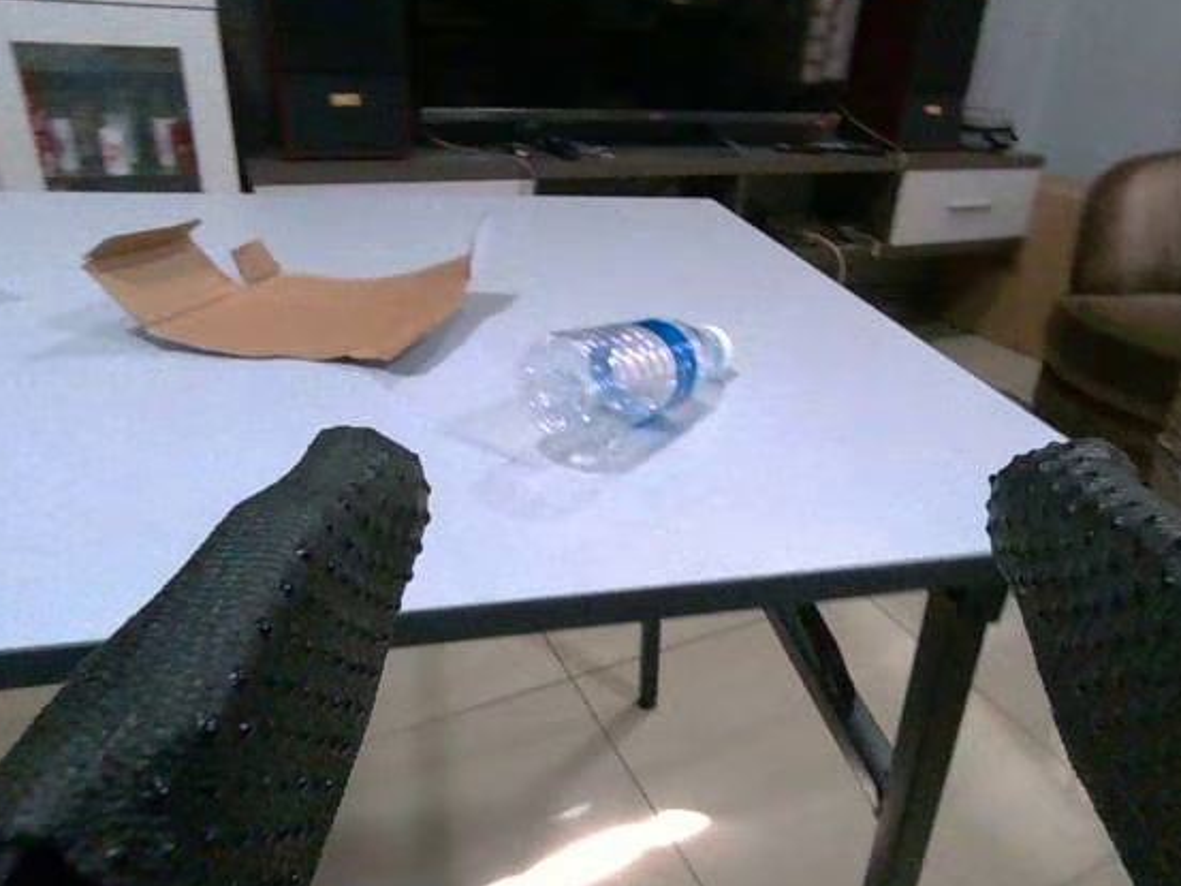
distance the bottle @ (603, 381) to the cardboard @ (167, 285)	28.9 cm
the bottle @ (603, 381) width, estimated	5.3 cm
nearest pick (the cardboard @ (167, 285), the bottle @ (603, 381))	the bottle
